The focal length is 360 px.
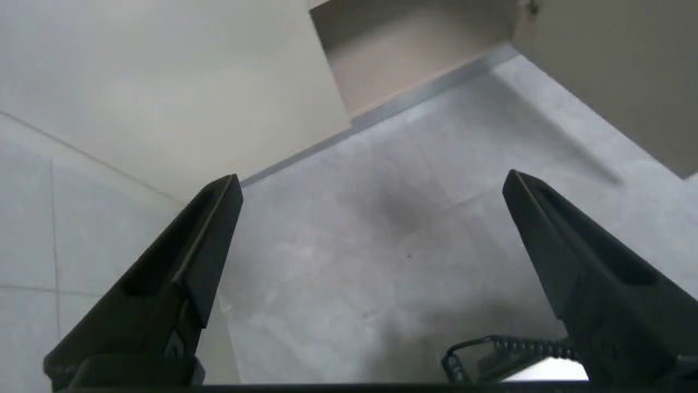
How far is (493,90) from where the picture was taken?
31.18 inches

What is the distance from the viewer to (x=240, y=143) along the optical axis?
0.66 meters

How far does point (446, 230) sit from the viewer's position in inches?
29.19

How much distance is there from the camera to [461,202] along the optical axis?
0.75m

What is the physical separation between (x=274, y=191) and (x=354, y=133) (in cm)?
22.4

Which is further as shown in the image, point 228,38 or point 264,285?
point 264,285

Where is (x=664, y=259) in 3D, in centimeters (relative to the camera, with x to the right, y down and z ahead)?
(61.2, 11.2, 68.1)

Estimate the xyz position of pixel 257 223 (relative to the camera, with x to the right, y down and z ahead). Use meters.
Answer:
(-0.202, 0.049, 0.796)

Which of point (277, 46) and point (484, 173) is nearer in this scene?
point (277, 46)

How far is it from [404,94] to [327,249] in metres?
0.37

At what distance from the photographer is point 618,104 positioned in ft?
1.88

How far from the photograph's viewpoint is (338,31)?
2.576 ft

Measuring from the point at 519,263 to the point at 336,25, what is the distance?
63.9 cm

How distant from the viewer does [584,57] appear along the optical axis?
0.58m

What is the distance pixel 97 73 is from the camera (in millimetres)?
423

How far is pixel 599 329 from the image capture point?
0.264 feet

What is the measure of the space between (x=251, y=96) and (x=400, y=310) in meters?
0.49

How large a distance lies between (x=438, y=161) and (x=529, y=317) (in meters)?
0.36

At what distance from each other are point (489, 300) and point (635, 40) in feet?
1.60

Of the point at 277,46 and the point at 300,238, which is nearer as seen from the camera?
the point at 277,46

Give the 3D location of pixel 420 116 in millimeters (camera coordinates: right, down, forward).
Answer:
(162, -191, 802)
